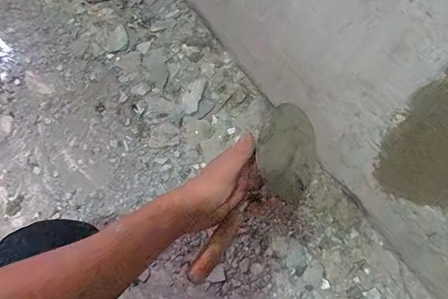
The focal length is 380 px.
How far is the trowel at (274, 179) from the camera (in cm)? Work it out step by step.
Opposite edges: (293, 103), (200, 283)
Physical size ≈ 26.1 cm
Apparent size = √((293 − 200)² + (283 − 103)²) = 203 px
Distance = focal length × physical size / apparent size = 380 × 26.1 / 203 = 48.9 cm
